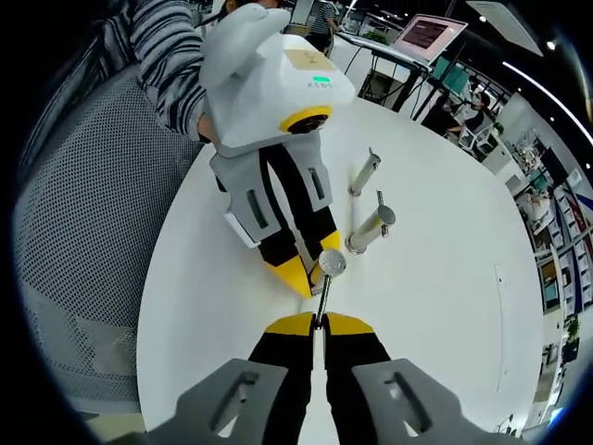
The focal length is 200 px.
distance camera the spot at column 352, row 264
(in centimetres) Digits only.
20
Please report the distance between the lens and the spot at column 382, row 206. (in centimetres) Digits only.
16
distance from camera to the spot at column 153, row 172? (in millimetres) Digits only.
182
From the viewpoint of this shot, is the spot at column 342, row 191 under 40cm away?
yes
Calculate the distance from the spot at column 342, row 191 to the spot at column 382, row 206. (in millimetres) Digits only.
92
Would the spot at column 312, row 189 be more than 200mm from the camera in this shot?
no
